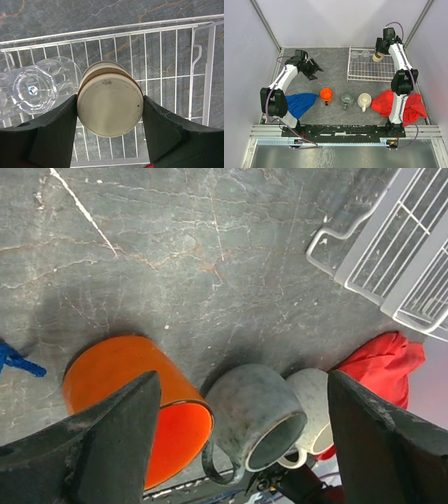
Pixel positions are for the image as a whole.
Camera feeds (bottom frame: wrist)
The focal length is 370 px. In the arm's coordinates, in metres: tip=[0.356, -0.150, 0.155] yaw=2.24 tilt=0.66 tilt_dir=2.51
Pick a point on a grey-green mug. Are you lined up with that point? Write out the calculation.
Grey-green mug: at (252, 419)
Where the gripper would land, going straight down: (108, 241)
Offset right in the picture ~ 0.065 m
Offset up in the picture ~ -0.173 m
Picture right, in the arm's axes = (cos(yaw), sin(yaw)) = (cos(2.24), sin(2.24)) = (-0.620, 0.784)
Picture up, in the arm's axes = (-sin(yaw), cos(yaw)) = (-0.784, -0.620)
Move = offset right * picture right + offset up * picture up = 0.065 * (-0.620, 0.784) + (-0.173) * (-0.784, -0.620) = (0.095, 0.158) m
New position = tip + move = (0.356, -0.150) + (0.095, 0.158) = (0.451, 0.008) m
Distance to move = sqrt(0.095**2 + 0.158**2) = 0.184 m
Lined up (within 0.02 m)? 0.184 >= 0.02, so no
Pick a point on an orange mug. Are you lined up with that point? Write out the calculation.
Orange mug: at (180, 436)
Where the gripper would land, going straight down: (108, 241)
Offset right in the picture ~ -0.002 m
Offset up in the picture ~ -0.141 m
Picture right, in the arm's axes = (cos(yaw), sin(yaw)) = (cos(2.24), sin(2.24)) = (-0.620, 0.784)
Picture up, in the arm's axes = (-sin(yaw), cos(yaw)) = (-0.784, -0.620)
Move = offset right * picture right + offset up * picture up = -0.002 * (-0.620, 0.784) + (-0.141) * (-0.784, -0.620) = (0.112, 0.086) m
New position = tip + move = (0.356, -0.150) + (0.112, 0.086) = (0.468, -0.064) m
Distance to move = sqrt(0.112**2 + 0.086**2) = 0.141 m
Lined up (within 0.02 m)? 0.141 >= 0.02, so no
